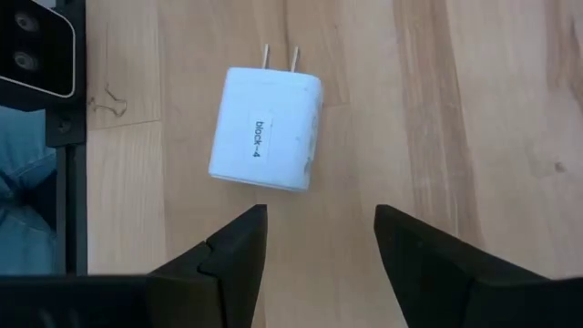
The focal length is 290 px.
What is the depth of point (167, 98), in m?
0.146
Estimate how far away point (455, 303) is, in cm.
6.2
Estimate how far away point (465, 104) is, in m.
0.123
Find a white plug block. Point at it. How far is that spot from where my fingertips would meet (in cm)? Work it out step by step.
Where the fingertips would meet: at (321, 215), depth ≈ 10.9 cm
White plug block: at (265, 129), depth ≈ 11.0 cm
Forward = object depth − fingertip depth = 11.0 − 10.9 = 0.1 cm
Right of the fingertips ≈ -2.1 cm
Down from the fingertips ≈ -3.2 cm
Distance = √(forward² + right² + down²) = √(0.1² + (-2.1)² + (-3.2)²) = 3.8 cm
